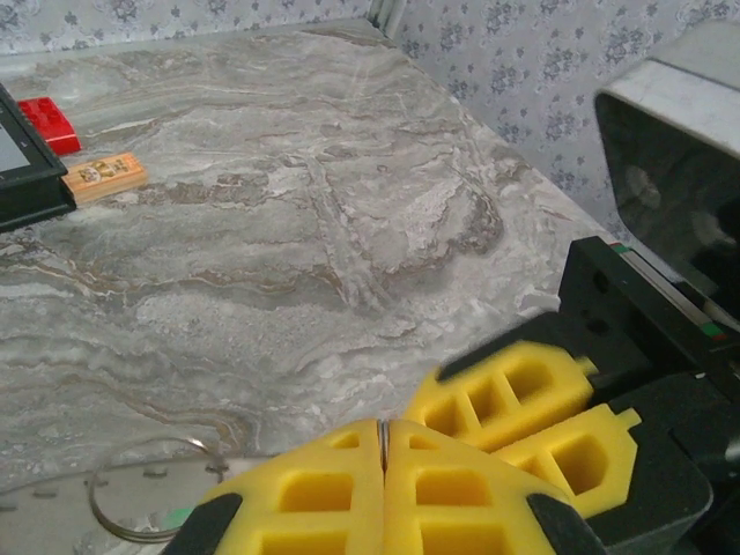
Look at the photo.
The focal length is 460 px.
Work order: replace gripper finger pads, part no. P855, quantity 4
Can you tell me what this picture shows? It shows a grey marbled surface seen past yellow gripper fingers, with a red block, a small wooden piece and a dark-framed object at the left, a metal ring near the bottom, and floral wallpaper behind.
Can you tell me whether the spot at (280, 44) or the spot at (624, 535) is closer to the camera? spot at (624, 535)
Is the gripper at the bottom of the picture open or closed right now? It looks closed.
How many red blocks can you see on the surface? There is one red block.
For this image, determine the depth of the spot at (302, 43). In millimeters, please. 627
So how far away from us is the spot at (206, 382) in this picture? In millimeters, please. 322
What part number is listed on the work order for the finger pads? The part number listed is P855.
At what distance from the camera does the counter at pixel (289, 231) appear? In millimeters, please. 426
